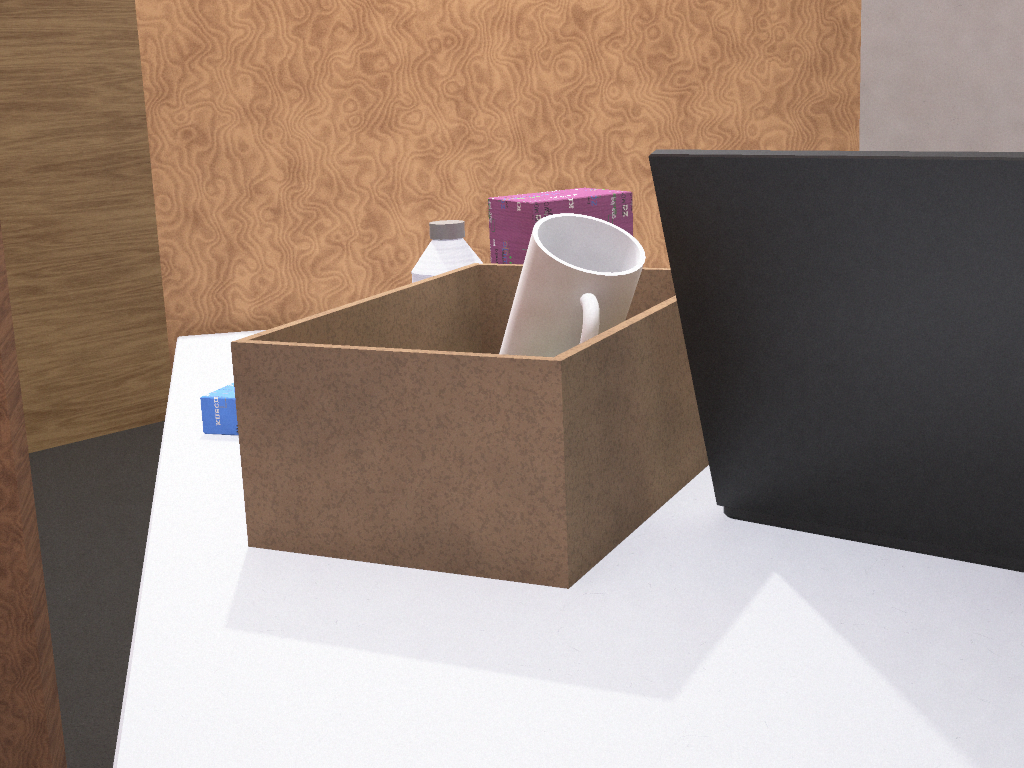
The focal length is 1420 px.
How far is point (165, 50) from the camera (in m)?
1.417
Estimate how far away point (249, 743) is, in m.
0.577
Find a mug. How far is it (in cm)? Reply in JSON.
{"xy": [569, 292], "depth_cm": 86.9}
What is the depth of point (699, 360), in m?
0.781
